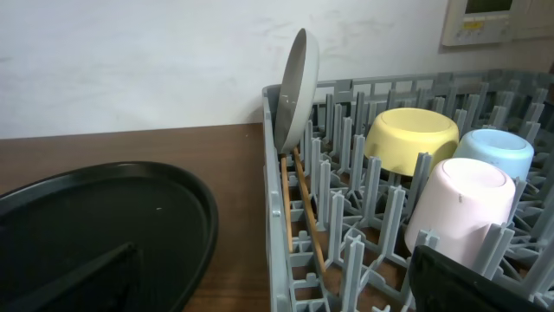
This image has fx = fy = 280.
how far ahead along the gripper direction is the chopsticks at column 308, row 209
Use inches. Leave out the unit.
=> 8.0
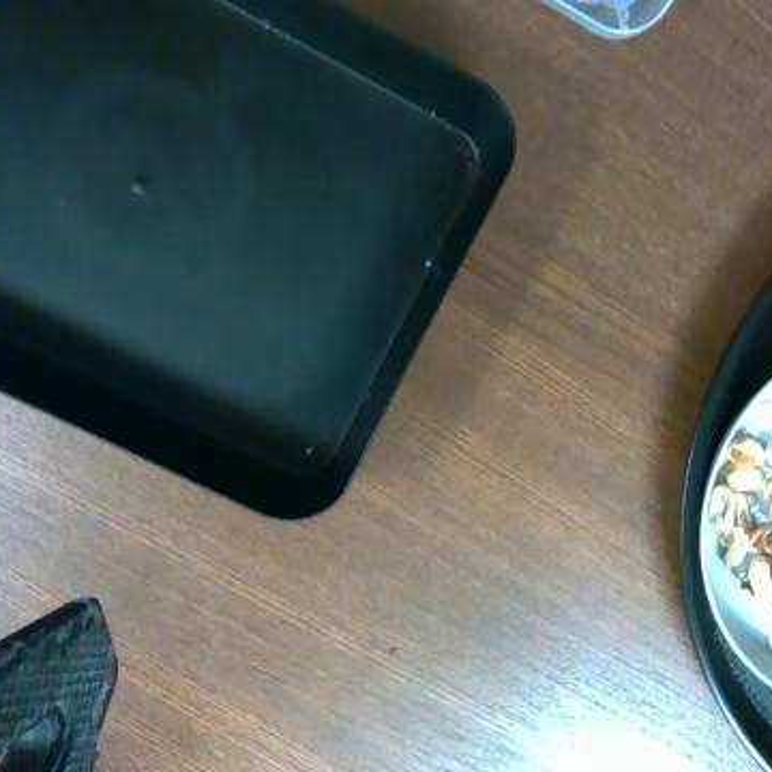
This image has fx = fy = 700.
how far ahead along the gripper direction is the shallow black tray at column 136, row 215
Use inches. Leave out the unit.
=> 9.1
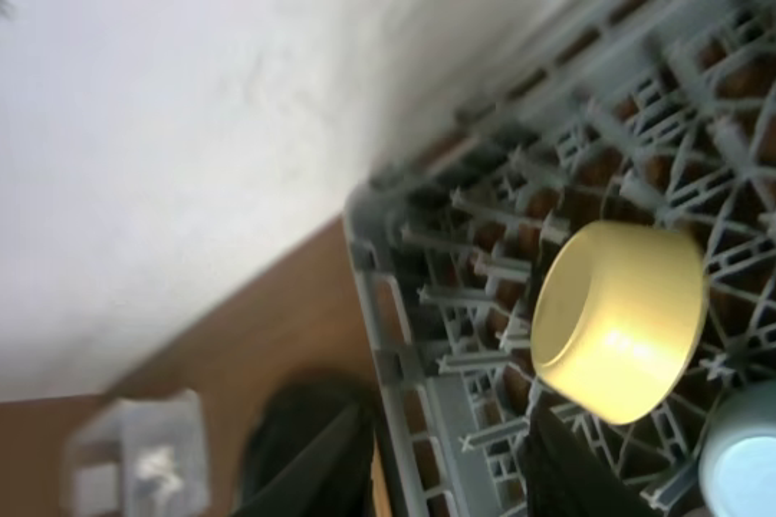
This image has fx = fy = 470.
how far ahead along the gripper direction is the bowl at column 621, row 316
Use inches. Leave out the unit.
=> 5.1
